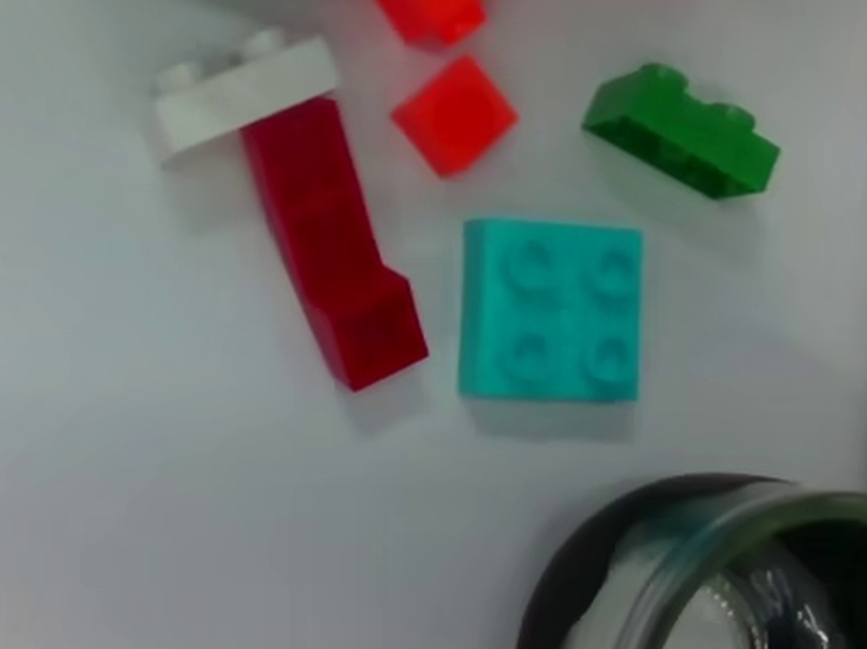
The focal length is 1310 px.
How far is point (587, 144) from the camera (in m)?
0.254
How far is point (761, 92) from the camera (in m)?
0.265
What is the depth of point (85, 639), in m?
0.221
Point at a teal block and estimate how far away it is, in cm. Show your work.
Pixel: (553, 309)
Endpoints: (548, 402), (554, 222)
Apparent size = √((554 − 548)² + (402 − 222)²) = 180 px
Actual size ≈ 3.3 cm
Depth = focal length × actual size ÷ apparent size = 1310 × 3.3 ÷ 180 = 24.0 cm
